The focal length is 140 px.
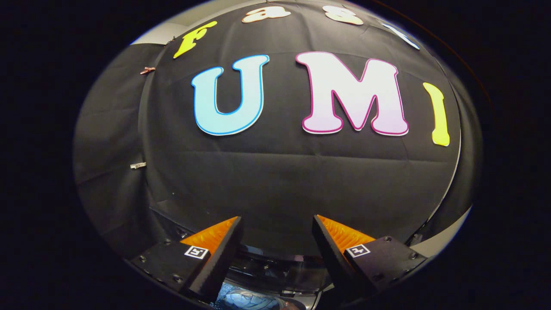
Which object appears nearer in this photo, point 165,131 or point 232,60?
point 232,60

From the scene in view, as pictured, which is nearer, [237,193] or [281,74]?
[281,74]

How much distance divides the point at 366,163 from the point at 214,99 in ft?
1.796

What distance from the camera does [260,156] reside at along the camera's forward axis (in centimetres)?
42.6

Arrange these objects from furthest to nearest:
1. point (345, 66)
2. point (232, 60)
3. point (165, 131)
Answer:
1. point (165, 131)
2. point (232, 60)
3. point (345, 66)

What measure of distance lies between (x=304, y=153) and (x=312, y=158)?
0.027 meters

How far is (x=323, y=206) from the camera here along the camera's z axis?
413 mm

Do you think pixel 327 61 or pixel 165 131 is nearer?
pixel 327 61

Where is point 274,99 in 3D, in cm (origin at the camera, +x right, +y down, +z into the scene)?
(-1.1, -20.5, 37.4)

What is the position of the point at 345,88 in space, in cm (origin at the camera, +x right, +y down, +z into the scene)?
(18.9, -23.8, 32.0)

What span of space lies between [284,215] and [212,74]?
2.123 feet

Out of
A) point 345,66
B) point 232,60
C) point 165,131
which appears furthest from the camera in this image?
point 165,131

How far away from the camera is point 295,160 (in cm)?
40.4

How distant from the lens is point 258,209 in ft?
1.548

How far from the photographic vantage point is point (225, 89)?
395 millimetres

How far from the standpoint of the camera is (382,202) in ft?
1.184

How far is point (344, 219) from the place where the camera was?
0.404 metres

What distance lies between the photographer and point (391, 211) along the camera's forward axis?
13.97 inches

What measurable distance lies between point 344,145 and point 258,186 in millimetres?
303

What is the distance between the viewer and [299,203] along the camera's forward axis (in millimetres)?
429

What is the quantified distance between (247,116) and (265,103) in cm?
7.1

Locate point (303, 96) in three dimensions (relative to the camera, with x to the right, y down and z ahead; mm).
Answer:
(70, -208, 355)

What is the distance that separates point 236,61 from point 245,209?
622 millimetres
